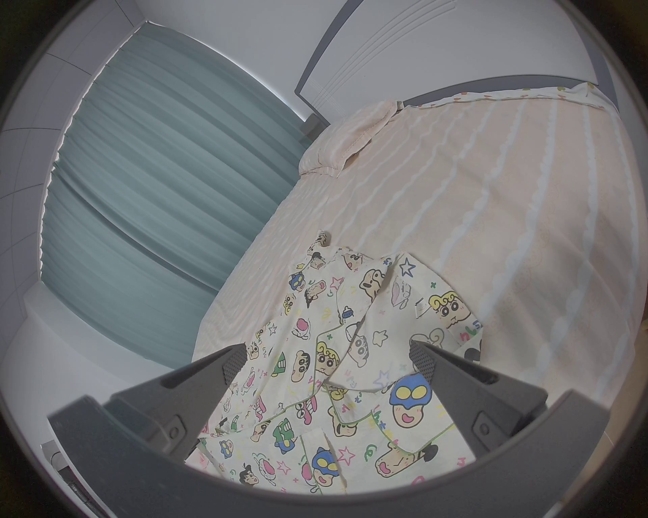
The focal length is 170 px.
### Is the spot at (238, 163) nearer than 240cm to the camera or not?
yes

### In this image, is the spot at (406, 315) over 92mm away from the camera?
yes

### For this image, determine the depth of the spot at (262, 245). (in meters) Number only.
0.94

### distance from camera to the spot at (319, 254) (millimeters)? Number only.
380

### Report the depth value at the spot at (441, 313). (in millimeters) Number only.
161

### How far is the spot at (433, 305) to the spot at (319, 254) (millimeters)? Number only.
254

